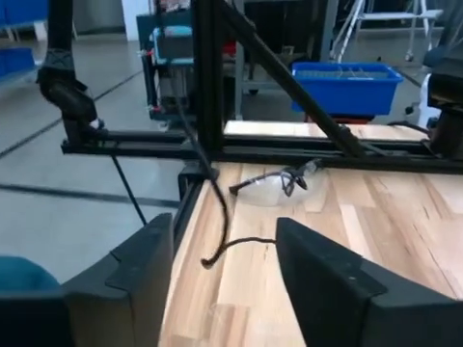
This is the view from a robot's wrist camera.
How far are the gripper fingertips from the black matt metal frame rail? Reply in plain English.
approx 16.5 inches

